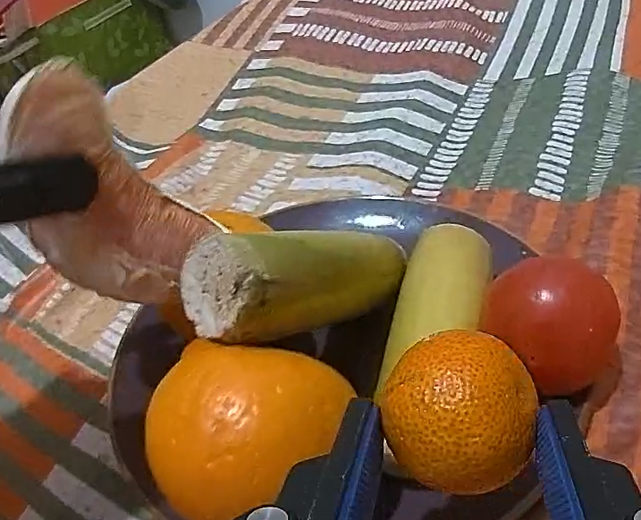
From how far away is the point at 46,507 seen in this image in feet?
0.673

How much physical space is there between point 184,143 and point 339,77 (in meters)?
0.129

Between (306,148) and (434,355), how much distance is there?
0.273 m

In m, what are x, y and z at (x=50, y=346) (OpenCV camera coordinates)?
(-0.149, 0.043, 0.273)

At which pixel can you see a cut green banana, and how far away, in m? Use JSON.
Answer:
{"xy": [301, 287], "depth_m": 0.169}

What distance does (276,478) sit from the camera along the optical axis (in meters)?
0.134

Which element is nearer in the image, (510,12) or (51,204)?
(51,204)

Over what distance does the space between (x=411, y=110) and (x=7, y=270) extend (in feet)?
0.975

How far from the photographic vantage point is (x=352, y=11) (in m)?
0.472

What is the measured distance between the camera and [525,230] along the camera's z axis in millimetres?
265

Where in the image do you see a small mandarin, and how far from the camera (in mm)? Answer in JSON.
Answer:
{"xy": [456, 412], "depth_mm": 106}

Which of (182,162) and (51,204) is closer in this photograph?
(51,204)

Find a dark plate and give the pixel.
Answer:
(435, 218)

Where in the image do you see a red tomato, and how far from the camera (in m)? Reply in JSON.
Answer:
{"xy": [550, 318], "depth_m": 0.162}

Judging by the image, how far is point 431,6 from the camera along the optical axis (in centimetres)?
45.3

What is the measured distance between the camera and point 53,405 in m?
0.247

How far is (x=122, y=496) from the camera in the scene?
0.201 metres

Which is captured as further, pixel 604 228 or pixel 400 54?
pixel 400 54

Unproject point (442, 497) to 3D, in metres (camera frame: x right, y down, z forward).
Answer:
(0.036, 0.076, 0.162)

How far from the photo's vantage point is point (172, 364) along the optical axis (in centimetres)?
23.2

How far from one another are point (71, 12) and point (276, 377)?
4.967 feet
